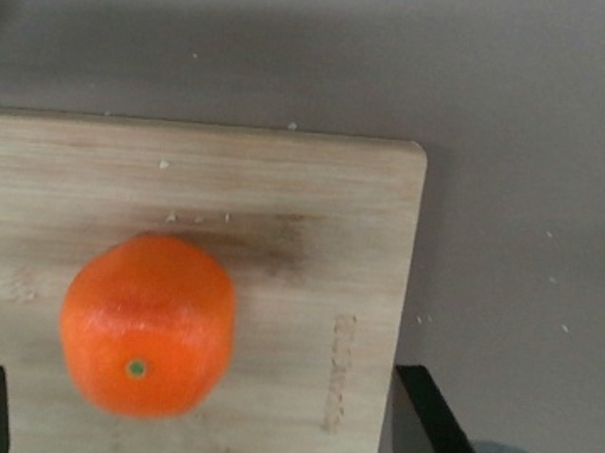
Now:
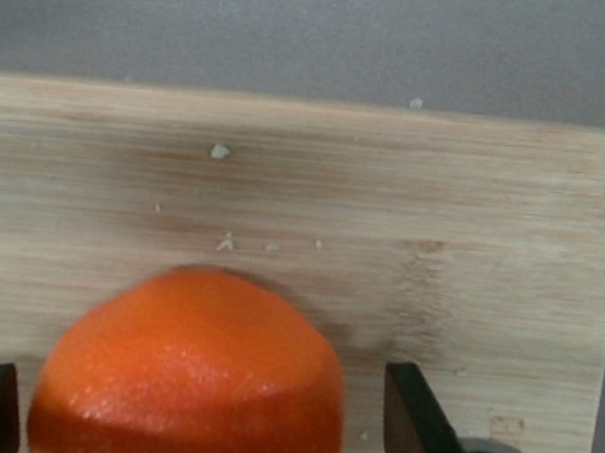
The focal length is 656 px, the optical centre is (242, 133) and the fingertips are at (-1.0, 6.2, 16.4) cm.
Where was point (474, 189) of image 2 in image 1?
[322, 184]
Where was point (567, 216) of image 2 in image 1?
[380, 200]
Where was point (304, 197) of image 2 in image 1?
[217, 190]
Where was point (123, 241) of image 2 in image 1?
[109, 217]
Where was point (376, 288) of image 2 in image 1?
[263, 242]
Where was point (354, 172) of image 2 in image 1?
[248, 175]
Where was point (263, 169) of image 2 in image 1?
[192, 174]
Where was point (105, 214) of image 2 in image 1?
[97, 201]
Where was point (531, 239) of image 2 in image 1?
[358, 214]
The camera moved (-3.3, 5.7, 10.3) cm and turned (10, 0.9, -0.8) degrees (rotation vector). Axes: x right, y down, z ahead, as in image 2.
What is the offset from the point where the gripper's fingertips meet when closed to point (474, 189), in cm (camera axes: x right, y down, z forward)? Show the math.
Same point in image 1: (322, 184)
Lens distortion: small
With the camera's turn undone = (322, 184) rotated by (-10, -0.9, 0.8) degrees = (312, 303)
Parallax in x = 312 - 474 = -162 px
Pixels from centre = 312 - 242 = 70 px
Depth = (focal length * move right - pixels from centre * move ahead) / parallax = (656 * (-3.3) - 70 * 10.3) / (-162) = (-2164.8 - 721) / (-162) = -2885.8 / (-162) = 17.8 cm
Right of the camera = (x - centre x) * depth / focal length = (474 - 242) * 17.8 / 656 = 6.3 cm
Down from the camera = (y - centre y) * depth / focal length = (189 - 133) * 17.8 / 656 = 1.5 cm
Offset = (right, down, depth) - fingertips = (6.3, 1.5, 17.8) - (-1.0, 6.2, 16.4) = (7.3, -4.7, 1.4) cm
Would the fingertips close on that exact spot? no
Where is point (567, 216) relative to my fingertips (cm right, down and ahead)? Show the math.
Same point in image 1: (380, 200)
Lens distortion: small
With the camera's turn undone = (380, 200) rotated by (-10, -0.9, 0.8) degrees = (372, 321)
Parallax in x = 372 - 567 = -195 px
Pixels from centre = 372 - 242 = 130 px
Depth = (focal length * move right - pixels from centre * move ahead) / parallax = (656 * (-3.3) - 130 * 10.3) / (-195) = (-2164.8 - 1339) / (-195) = -3503.8 / (-195) = 18.0 cm
Right of the camera = (x - centre x) * depth / focal length = (567 - 242) * 18.0 / 656 = 8.9 cm
Down from the camera = (y - centre y) * depth / focal length = (216 - 133) * 18.0 / 656 = 2.3 cm
Offset = (right, down, depth) - fingertips = (8.9, 2.3, 18.0) - (-1.0, 6.2, 16.4) = (9.9, -3.9, 1.6) cm
Would the fingertips close on that exact spot? no
